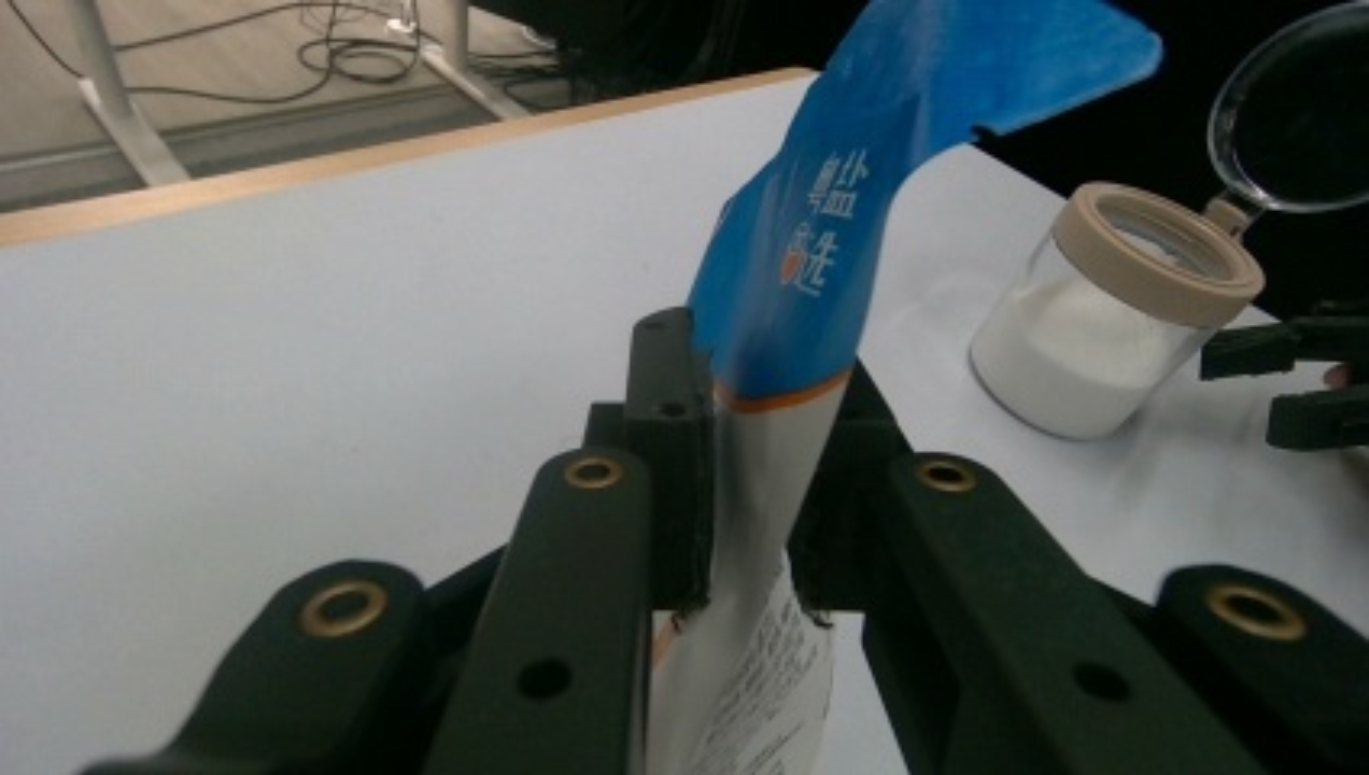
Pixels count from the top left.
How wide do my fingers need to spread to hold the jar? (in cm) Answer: 7.6
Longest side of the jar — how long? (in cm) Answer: 11.7
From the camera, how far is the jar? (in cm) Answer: 27.2
